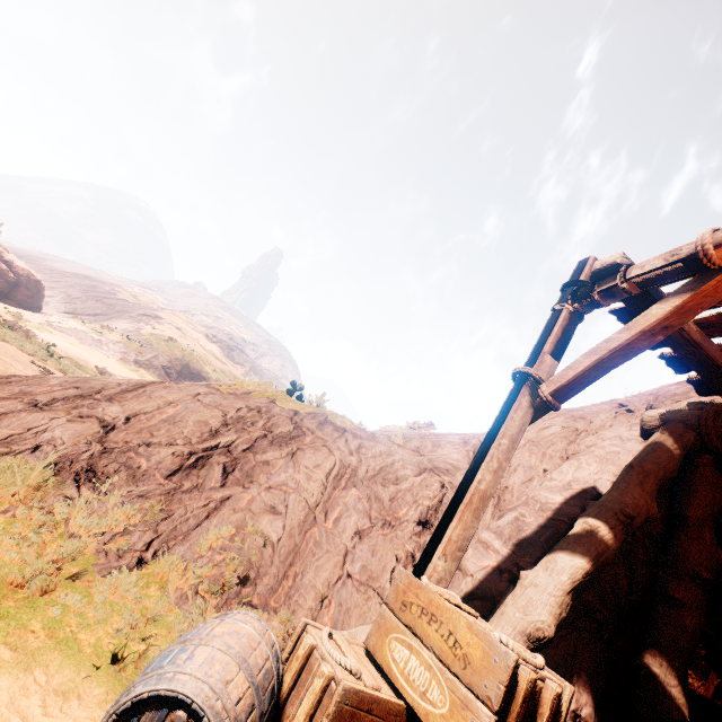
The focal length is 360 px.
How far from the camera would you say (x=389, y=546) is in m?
4.68

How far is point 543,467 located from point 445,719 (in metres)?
5.00

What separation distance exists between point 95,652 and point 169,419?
8.87 ft

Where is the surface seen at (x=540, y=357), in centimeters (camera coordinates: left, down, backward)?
(-181, -4, -363)

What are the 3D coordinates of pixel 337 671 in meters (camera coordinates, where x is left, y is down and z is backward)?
(0.14, 1.88, -2.18)

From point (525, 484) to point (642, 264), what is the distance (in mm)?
4033

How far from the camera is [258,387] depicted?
6.29 meters

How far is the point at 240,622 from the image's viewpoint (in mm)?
2217

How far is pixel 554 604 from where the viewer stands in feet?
10.3

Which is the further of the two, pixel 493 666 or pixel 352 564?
pixel 352 564

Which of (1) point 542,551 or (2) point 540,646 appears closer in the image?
(2) point 540,646

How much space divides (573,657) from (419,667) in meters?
2.09

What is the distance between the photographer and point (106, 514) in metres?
3.25

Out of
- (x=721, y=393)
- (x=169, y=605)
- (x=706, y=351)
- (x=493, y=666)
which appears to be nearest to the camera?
(x=493, y=666)

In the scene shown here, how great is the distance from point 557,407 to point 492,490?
100cm

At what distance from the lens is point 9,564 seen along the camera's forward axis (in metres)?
2.37

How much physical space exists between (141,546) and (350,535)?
229 centimetres

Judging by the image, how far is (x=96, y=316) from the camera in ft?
147

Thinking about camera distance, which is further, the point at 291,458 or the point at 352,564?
the point at 291,458

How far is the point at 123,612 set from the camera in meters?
2.67

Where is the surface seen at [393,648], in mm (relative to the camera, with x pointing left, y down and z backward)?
(-223, 1988, -2500)

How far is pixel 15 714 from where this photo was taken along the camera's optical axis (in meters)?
1.72

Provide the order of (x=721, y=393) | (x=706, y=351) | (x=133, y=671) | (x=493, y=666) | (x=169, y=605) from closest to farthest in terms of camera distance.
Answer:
(x=493, y=666) → (x=133, y=671) → (x=169, y=605) → (x=706, y=351) → (x=721, y=393)
